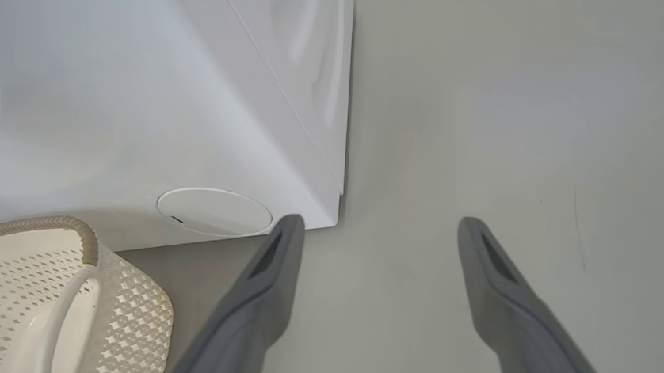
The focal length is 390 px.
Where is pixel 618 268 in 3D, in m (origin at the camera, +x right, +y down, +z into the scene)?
(0.240, 0.069, 0.306)

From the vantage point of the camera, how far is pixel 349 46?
1.785 feet

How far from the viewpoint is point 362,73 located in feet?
1.768

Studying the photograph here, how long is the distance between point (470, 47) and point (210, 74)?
14.92 inches

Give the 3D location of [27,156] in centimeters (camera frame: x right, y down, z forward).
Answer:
(-23.9, -2.4, 32.2)

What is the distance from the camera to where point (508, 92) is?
1.428 ft

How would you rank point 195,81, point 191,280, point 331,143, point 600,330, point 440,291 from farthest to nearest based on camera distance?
point 191,280, point 331,143, point 440,291, point 600,330, point 195,81

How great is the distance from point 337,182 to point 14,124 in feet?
0.884

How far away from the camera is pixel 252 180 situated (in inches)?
13.26

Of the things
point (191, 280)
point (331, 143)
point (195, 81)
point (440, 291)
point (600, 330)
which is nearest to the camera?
point (195, 81)

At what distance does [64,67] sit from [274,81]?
0.433 ft

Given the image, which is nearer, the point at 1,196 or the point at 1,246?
the point at 1,196

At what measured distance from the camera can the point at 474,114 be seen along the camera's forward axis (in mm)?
437

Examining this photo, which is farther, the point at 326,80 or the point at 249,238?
the point at 249,238

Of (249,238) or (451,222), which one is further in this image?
(249,238)

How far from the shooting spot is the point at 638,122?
0.359 metres

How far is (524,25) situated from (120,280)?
54.4 centimetres

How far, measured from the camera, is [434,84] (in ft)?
1.581

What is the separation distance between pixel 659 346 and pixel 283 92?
13.69 inches

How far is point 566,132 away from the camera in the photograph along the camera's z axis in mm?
383

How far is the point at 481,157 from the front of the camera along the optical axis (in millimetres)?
406

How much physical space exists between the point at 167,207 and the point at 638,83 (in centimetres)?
50.0

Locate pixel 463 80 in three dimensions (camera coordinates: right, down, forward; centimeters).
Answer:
(16.6, -13.3, 46.8)
